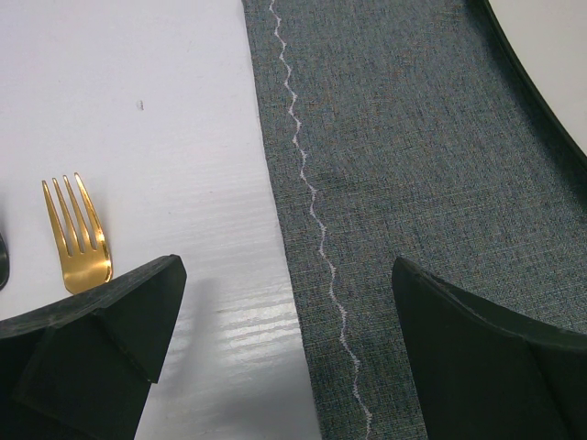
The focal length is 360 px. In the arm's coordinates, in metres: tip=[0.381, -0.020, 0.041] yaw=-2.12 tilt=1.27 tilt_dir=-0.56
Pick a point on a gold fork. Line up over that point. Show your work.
Gold fork: at (86, 263)
Spot straight below the gripper: (287, 278)
Gap right in the picture: about -0.098 m
Gap up in the picture: about 0.005 m
Picture right, in the arm's axes = (cos(yaw), sin(yaw)) = (cos(-2.12), sin(-2.12)) = (-0.522, -0.853)
Picture up, in the arm's axes = (-sin(yaw), cos(yaw)) = (0.853, -0.522)
Move = gap right * picture right + gap up * picture up = -0.098 * (-0.522, -0.853) + 0.005 * (0.853, -0.522) = (0.055, 0.081) m
New position = tip + move = (0.381, -0.020) + (0.055, 0.081) = (0.436, 0.061) m
Length of the move = sqrt(0.055^2 + 0.081^2) = 0.098 m
Already lined up (within 0.02 m)? 0.098 >= 0.02, so no
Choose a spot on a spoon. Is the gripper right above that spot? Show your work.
Spoon: at (5, 268)
Spot straight below the gripper: (287, 278)
Gap right in the picture: about -0.139 m
Gap up in the picture: about 0.003 m
Picture right, in the arm's axes = (cos(yaw), sin(yaw)) = (cos(-2.12), sin(-2.12)) = (-0.522, -0.853)
Picture up, in the arm's axes = (-sin(yaw), cos(yaw)) = (0.853, -0.522)
Move = gap right * picture right + gap up * picture up = -0.139 * (-0.522, -0.853) + 0.003 * (0.853, -0.522) = (0.075, 0.117) m
New position = tip + move = (0.381, -0.020) + (0.075, 0.117) = (0.456, 0.097) m
Length of the move = sqrt(0.075^2 + 0.117^2) = 0.139 m
Lined up (within 0.02 m)? 0.139 >= 0.02, so no
